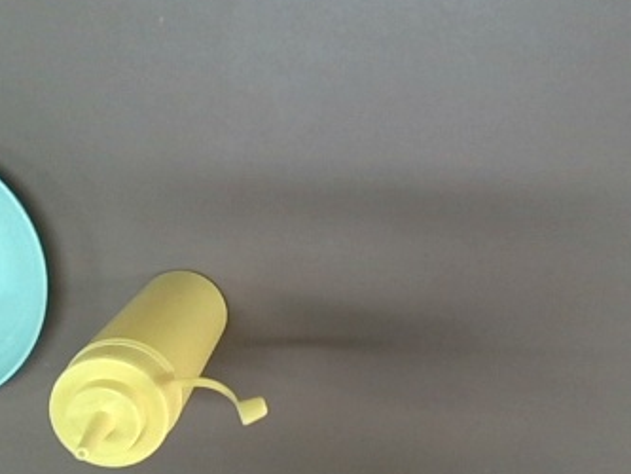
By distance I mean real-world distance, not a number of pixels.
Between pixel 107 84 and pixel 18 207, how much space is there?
0.335 ft

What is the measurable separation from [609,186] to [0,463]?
1.630 feet

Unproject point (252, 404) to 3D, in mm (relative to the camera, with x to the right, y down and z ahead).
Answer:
(-28, 76, 333)

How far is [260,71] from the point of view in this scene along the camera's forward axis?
0.49m

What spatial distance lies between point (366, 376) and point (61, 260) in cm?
23.5

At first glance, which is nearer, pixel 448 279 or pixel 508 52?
pixel 508 52

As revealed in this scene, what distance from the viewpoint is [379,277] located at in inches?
20.52

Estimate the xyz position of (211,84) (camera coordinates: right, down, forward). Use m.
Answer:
(-0.069, -0.102, 0.498)

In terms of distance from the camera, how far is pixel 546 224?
506mm

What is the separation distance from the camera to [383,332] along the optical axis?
530mm

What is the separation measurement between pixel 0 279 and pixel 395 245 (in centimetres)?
28.1

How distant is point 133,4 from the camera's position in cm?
48.9

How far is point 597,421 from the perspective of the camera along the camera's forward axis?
0.54m

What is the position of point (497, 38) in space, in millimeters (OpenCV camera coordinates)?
(120, -131, 480)

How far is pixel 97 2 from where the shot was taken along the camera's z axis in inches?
19.31

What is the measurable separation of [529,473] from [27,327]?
38.6 cm

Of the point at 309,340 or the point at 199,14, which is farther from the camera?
the point at 309,340

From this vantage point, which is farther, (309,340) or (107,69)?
(309,340)

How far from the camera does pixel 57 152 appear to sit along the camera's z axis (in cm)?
51.4

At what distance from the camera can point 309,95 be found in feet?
1.63

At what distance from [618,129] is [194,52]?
0.29 m
